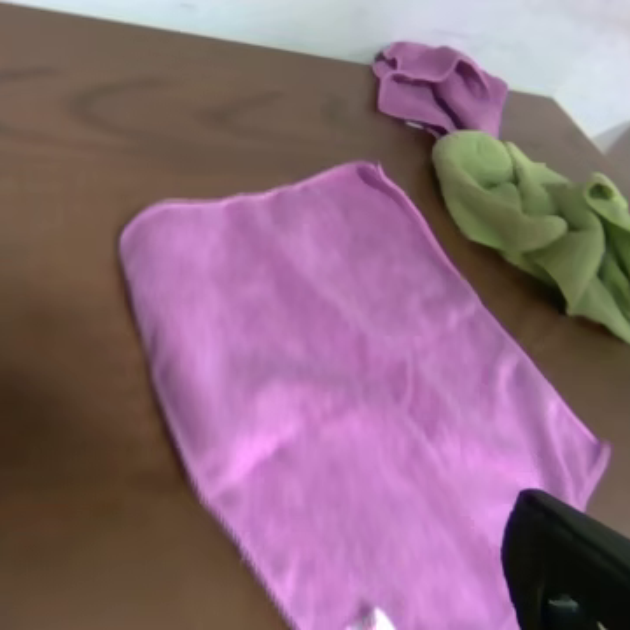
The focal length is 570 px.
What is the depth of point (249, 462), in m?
0.279
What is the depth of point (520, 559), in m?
0.090
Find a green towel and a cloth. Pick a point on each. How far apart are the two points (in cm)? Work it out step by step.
Green towel: at (560, 228), depth ≈ 48.6 cm
Cloth: at (436, 90), depth ≈ 59.6 cm
Offset across the image ≈ 17.6 cm
Depth offset = 59.6 - 48.6 = 11.0 cm
Straight-line distance = sqrt(offset across the image^2 + depth offset^2) = sqrt(17.6^2 + 11.0^2) = 20.8 cm
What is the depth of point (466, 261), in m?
0.482
